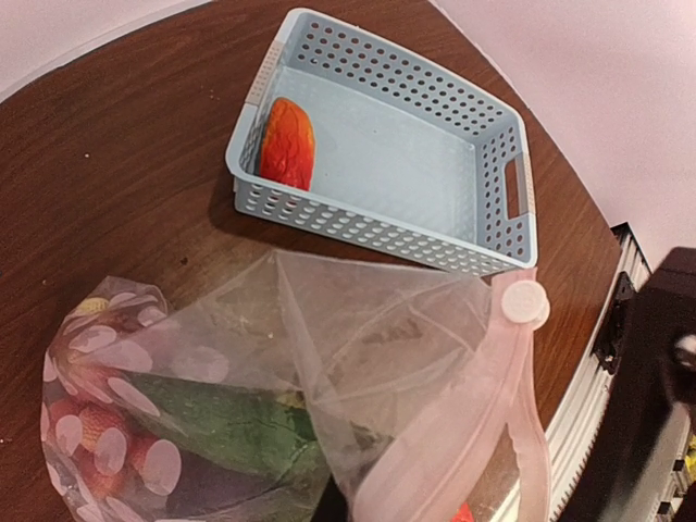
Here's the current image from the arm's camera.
Input: Tell me the distance between point (59, 311) and point (571, 226). (Unit: m)
Output: 0.659m.
Input: Which one's further back, point (59, 311) or point (566, 313)?
Output: Point (566, 313).
Input: I want to know how far point (575, 471) is from the camera. (Unit: m)
Output: 0.401m.
Input: distance camera point (571, 226)
(Unit: m)
Output: 0.514m.
Input: Calculate the distance from point (556, 34) to point (383, 103). (Unit: m)
Output: 0.368m.
Input: Work out how far point (383, 103) is from the camera's viewpoint. (Unit: m)
Output: 0.407m.
Input: What distance separates point (566, 313) from point (575, 471), in m?
Output: 0.230m.
Input: Need depth of point (556, 34) from the camera. (Unit: m)
Output: 0.465m.
